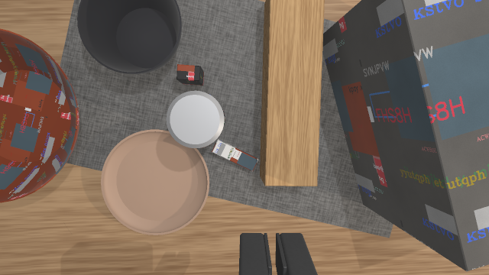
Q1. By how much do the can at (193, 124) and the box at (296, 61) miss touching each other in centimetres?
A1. 4.8

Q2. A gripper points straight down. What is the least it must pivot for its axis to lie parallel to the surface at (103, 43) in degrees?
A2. 14

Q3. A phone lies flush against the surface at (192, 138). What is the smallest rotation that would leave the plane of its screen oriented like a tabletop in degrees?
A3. 0

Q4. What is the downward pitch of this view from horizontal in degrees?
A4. 85

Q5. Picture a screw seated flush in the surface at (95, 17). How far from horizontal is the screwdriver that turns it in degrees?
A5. 12

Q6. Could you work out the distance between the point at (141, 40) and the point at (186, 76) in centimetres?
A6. 9.5

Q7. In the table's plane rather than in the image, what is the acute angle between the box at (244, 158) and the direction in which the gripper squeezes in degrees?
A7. 26

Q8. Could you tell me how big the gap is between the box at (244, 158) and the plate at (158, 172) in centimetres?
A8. 1.4

